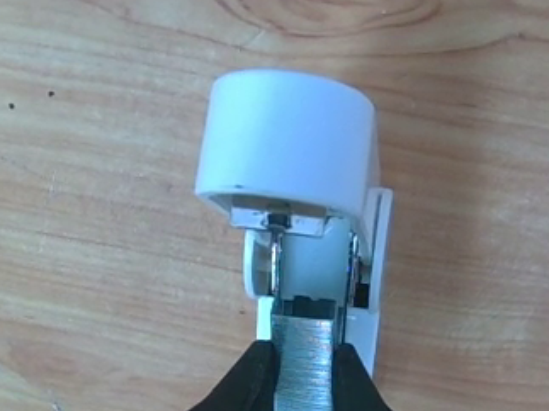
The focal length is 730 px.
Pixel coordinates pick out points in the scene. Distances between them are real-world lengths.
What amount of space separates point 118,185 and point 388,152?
0.205 ft

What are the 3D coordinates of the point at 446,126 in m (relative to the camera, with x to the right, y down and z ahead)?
(0.036, -0.016, 0.153)

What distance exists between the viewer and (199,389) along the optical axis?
18.4cm

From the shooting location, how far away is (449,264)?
0.161 m

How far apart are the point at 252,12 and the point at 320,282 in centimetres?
5.8

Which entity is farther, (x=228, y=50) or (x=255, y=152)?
(x=228, y=50)

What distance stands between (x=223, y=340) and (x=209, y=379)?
12 mm

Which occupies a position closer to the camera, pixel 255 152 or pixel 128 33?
pixel 255 152

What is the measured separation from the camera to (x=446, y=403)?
0.561 feet

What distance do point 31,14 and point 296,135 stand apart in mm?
101

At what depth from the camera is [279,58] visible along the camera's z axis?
156 mm

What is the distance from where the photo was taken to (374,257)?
0.144 meters

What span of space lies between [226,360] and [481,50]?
0.307ft

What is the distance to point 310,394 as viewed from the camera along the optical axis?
0.147 meters

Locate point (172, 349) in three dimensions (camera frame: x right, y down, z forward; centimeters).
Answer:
(-2.5, 3.6, 18.2)

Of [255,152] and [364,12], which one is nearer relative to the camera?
[255,152]

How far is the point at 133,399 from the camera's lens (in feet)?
0.618

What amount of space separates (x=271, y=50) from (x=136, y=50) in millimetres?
29

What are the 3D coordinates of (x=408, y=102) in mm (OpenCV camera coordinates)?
(28, -21, 153)

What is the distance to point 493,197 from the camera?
155 mm

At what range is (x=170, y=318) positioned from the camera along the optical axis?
17.9cm
